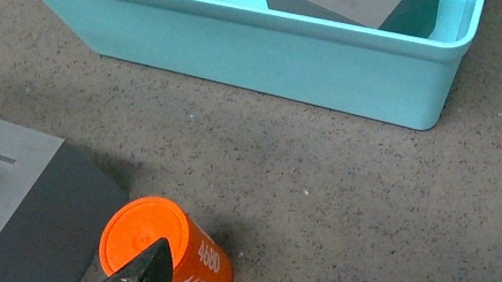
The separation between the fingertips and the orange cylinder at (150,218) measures 0.154 meters.
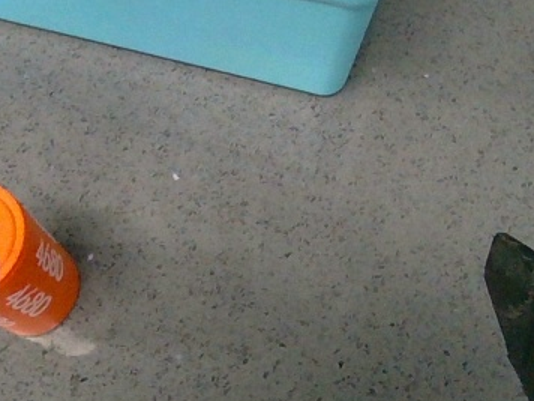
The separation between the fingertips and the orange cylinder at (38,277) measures 0.154 meters.
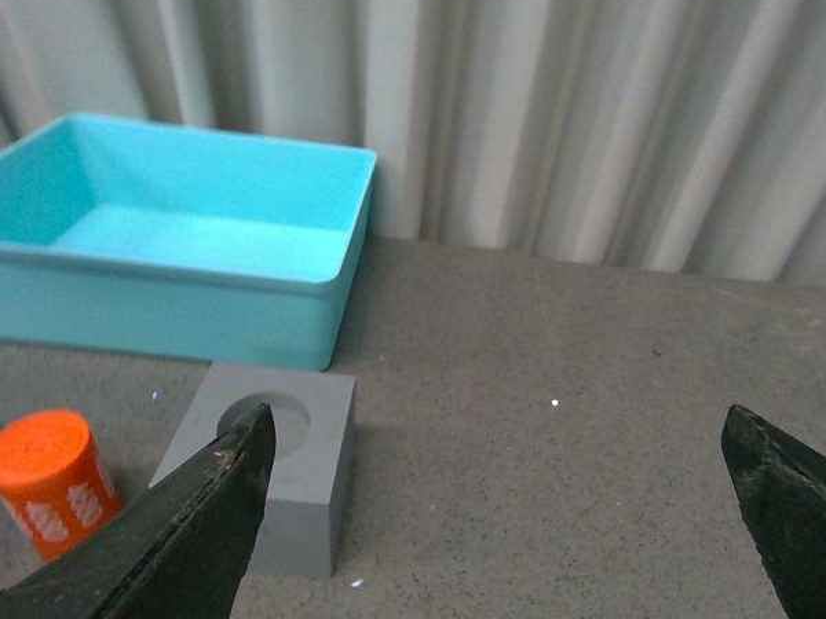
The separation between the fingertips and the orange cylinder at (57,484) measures 0.266 meters.
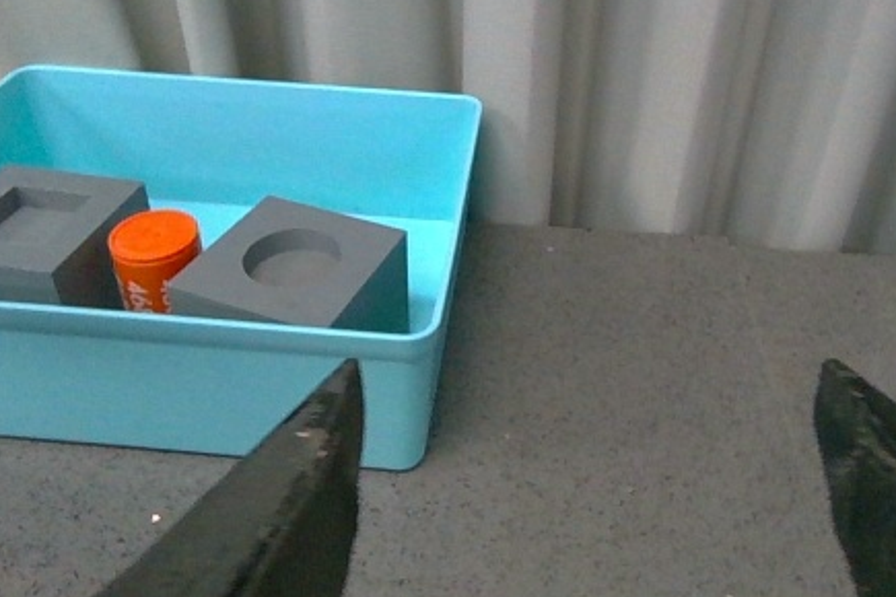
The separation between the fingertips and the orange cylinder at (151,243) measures 0.380 meters.
